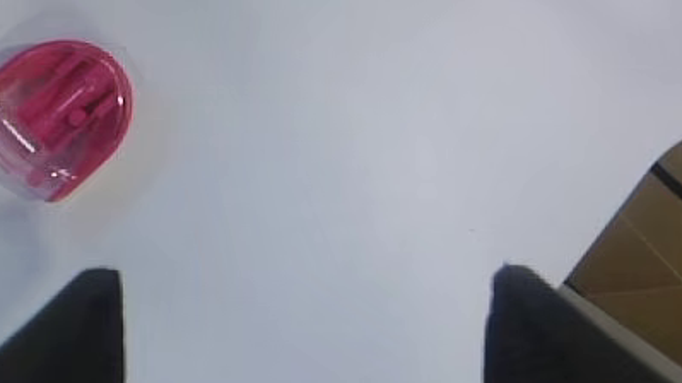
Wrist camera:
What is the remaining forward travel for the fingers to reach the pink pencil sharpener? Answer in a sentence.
Only counting the approach direction, the pink pencil sharpener is forward of the fingertip plane by 0.105 m.
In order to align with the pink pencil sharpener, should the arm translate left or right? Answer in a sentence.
With the gripper as reference, the pink pencil sharpener sits to the left.
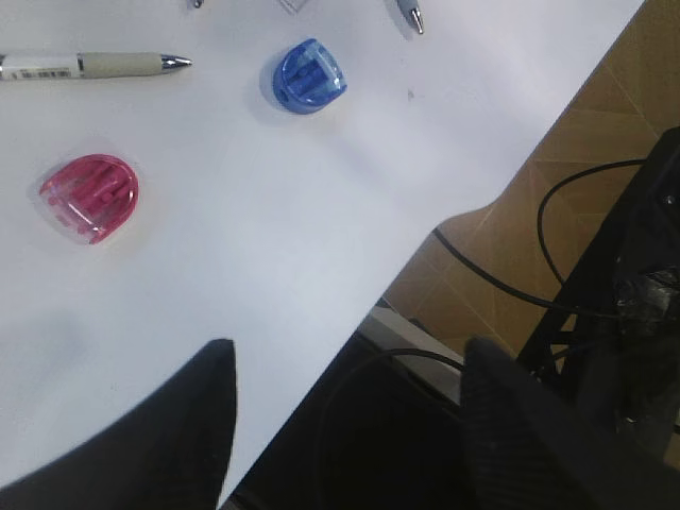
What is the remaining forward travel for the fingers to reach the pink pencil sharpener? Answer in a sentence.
Only counting the approach direction, the pink pencil sharpener is forward of the fingertip plane by 0.142 m.
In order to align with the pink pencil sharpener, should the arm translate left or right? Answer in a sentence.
With the gripper as reference, the pink pencil sharpener sits to the left.
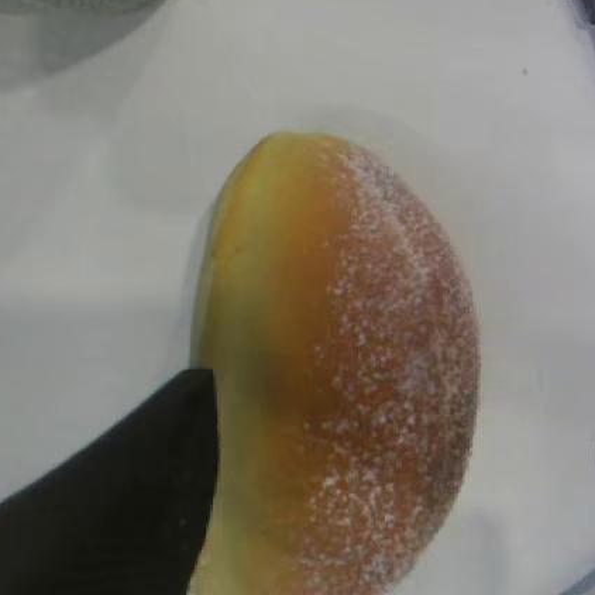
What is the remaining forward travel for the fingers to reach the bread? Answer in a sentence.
Only counting the approach direction, the bread is forward of the fingertip plane by 0.014 m.
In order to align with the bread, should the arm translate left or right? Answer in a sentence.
With the gripper as reference, the bread sits to the left.
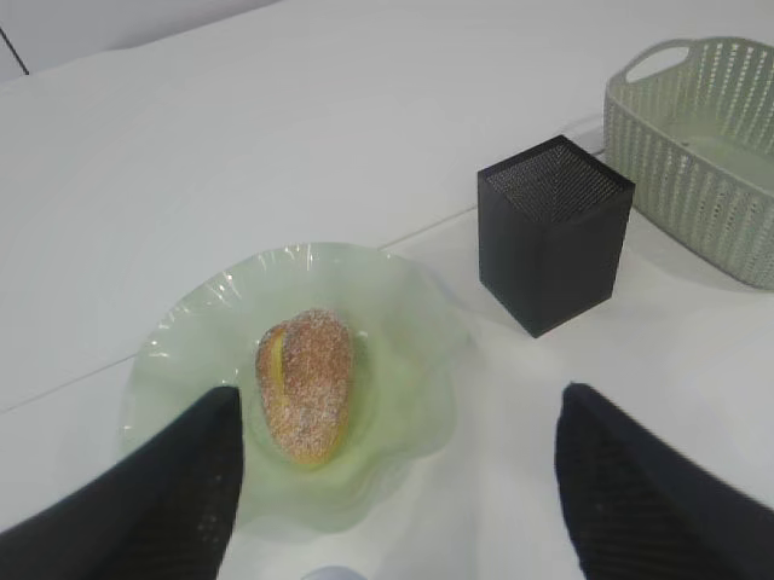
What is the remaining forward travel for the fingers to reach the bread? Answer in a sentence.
Only counting the approach direction, the bread is forward of the fingertip plane by 0.223 m.
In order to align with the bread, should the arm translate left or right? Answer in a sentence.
With the gripper as reference, the bread sits to the left.
